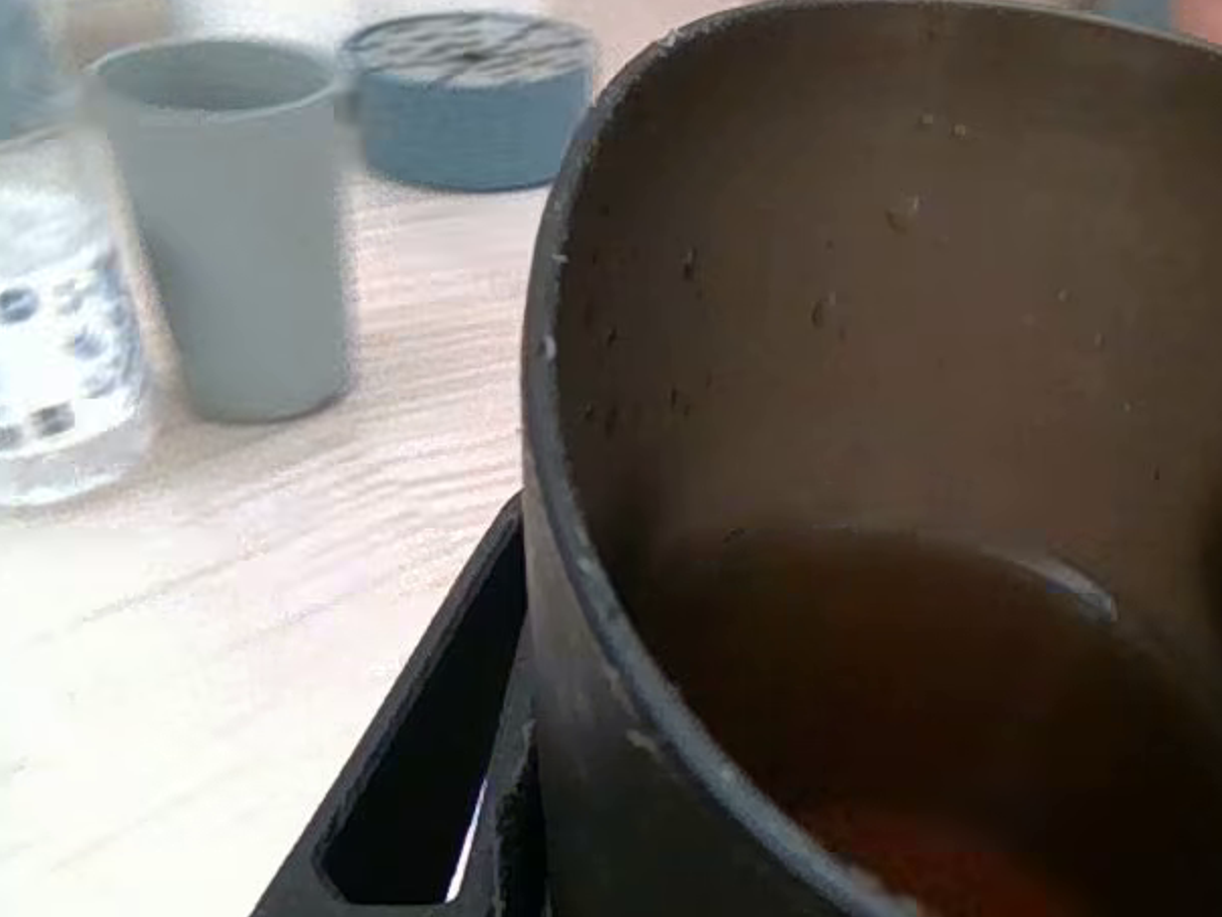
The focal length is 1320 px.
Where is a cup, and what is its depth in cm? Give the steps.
Position in the image: (243, 314)
Edges: (212, 39), (238, 423)
Apparent span = sqrt((238 - 212)**2 + (423 - 39)**2) = 385 px
Actual span ~ 13.7 cm
Depth = focal length * actual span / apparent span = 1320 * 13.7 / 385 = 47.0 cm
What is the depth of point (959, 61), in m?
0.104
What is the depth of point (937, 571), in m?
0.132
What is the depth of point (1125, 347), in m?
0.116
